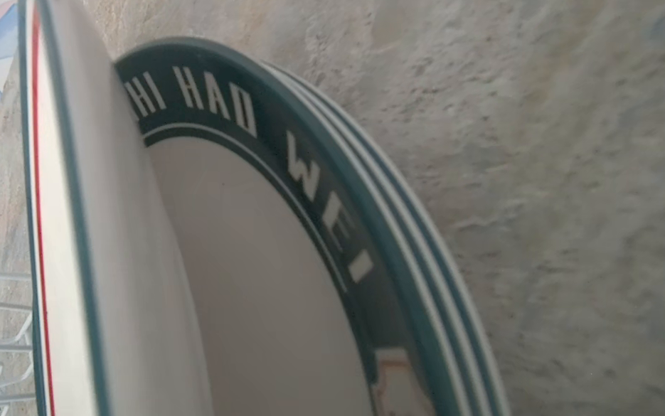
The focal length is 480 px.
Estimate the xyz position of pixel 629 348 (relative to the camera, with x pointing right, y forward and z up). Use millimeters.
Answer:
(49, 102, -23)

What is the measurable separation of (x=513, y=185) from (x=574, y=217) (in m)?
0.01

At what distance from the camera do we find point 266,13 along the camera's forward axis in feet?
0.50

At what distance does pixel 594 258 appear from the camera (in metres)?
0.10

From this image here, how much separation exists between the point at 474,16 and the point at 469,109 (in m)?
0.02

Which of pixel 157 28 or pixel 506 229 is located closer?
pixel 506 229

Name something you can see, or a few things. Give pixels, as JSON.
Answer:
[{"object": "printed plate", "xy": [80, 279]}]

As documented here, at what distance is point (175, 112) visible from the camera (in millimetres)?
123

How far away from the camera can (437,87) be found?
0.12 m

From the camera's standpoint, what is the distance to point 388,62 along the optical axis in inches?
5.04

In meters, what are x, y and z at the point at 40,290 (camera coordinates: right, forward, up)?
(-0.107, 0.156, -0.029)

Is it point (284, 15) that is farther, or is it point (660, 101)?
point (284, 15)

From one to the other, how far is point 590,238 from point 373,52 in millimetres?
61

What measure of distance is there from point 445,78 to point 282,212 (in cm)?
4.7

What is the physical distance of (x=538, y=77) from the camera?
0.11 meters

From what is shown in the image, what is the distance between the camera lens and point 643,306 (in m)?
0.10

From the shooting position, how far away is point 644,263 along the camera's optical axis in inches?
3.96

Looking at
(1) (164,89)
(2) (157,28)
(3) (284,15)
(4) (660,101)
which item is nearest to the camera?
(4) (660,101)
